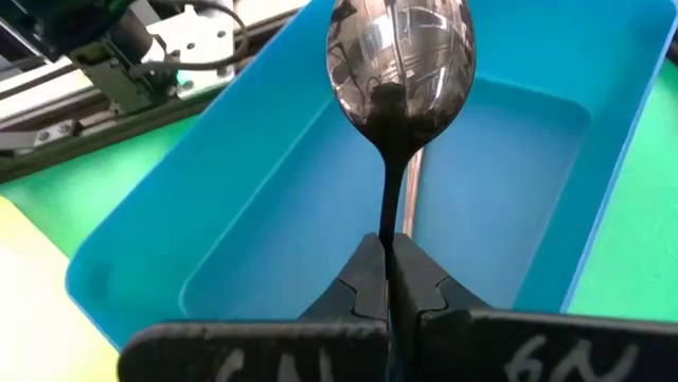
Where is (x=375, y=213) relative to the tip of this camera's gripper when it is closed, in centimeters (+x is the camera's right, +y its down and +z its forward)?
(1.0, -0.5, 9.9)

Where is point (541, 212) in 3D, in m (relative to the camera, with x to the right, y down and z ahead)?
(0.108, 0.011, 0.184)

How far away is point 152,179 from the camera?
6.90 inches

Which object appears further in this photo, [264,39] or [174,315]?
[264,39]

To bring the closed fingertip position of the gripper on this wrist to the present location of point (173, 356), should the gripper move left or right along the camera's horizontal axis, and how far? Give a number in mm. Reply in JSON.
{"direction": "left", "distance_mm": 28}

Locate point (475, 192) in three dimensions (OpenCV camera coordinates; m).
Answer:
(0.078, 0.000, 0.199)

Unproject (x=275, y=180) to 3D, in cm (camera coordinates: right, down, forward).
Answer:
(-4.5, -0.8, 23.9)

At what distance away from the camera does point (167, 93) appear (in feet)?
0.922

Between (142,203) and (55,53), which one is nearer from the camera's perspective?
(142,203)

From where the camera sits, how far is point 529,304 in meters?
0.155

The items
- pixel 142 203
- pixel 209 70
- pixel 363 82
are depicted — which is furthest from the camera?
pixel 209 70

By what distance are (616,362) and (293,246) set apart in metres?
0.186

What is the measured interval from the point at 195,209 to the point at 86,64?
0.147 meters

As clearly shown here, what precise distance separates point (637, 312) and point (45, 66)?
0.545 meters

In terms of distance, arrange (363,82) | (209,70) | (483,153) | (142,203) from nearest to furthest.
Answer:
(363,82) < (142,203) < (483,153) < (209,70)

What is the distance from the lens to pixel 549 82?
21.3 centimetres

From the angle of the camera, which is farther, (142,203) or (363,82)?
(142,203)

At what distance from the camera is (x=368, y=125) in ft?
0.306

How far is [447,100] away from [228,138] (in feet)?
0.488

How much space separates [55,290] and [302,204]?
7.18 inches

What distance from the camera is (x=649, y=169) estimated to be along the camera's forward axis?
0.183 meters

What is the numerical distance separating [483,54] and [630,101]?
0.098 metres

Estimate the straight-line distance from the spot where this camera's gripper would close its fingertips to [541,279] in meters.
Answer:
0.096

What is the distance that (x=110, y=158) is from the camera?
11.47 inches

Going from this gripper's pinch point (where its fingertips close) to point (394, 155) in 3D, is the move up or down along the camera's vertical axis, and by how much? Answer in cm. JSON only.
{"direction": "up", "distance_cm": 2.9}

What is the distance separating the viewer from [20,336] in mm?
222

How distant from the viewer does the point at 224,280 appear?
0.689ft
